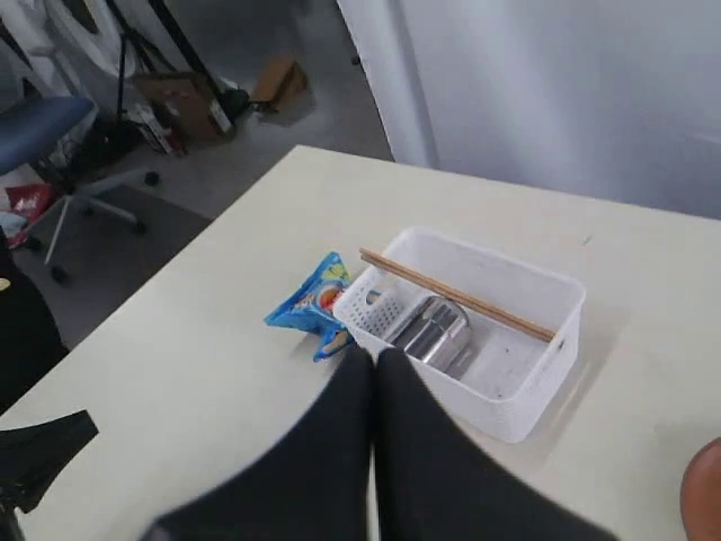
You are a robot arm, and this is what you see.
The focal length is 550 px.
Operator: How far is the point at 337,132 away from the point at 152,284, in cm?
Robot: About 193.9 cm, straight-line.
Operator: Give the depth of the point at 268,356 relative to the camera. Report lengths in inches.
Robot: I'd estimate 27.1 in.
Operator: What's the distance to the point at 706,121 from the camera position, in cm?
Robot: It's about 68.9 cm away.
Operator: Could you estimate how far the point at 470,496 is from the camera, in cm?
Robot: It's about 6.4 cm away.
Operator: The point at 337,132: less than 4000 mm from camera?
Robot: yes
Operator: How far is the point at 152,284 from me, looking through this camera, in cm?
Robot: Estimated at 87.9 cm.
